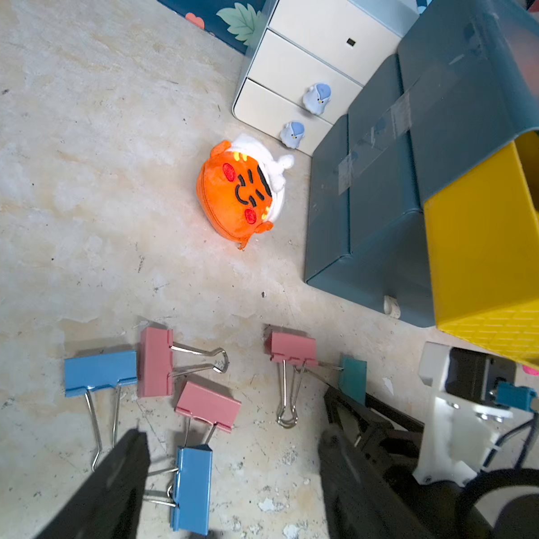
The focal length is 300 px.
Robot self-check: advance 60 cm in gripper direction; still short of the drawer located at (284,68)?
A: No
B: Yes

A

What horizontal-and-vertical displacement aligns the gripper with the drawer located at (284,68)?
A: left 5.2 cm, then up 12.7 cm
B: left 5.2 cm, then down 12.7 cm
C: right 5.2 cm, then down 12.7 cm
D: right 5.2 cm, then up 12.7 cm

D

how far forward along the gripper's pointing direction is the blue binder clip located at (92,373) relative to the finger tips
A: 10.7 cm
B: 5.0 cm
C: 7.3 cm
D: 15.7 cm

A

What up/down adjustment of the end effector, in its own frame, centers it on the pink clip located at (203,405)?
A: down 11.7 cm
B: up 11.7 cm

A

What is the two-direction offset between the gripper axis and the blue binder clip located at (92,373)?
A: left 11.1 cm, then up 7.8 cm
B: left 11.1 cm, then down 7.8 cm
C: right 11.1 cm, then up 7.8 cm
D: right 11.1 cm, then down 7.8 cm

B

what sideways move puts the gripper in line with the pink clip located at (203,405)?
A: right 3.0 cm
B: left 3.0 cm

B

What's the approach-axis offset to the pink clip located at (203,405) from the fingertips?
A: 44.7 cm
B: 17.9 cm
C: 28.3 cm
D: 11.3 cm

D

